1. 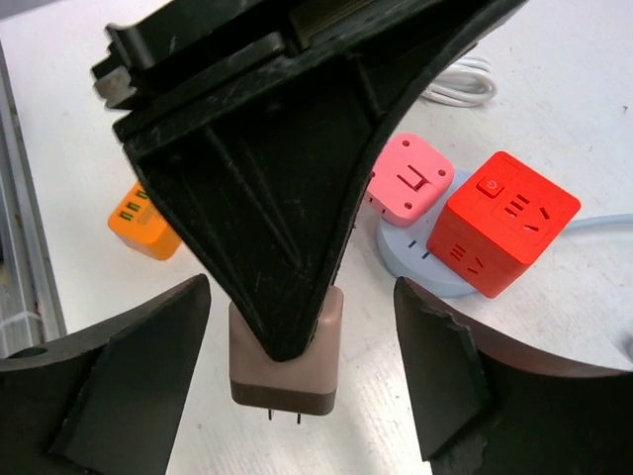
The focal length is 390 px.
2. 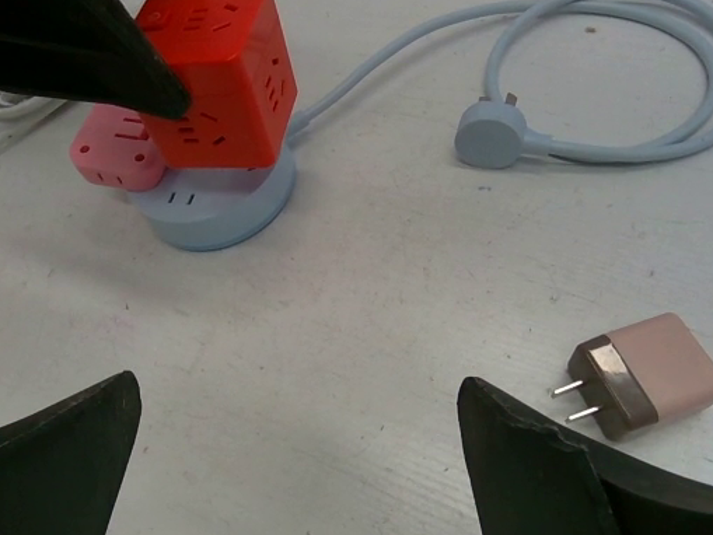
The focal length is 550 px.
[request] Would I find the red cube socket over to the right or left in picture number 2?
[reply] left
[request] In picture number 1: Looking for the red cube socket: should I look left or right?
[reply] right
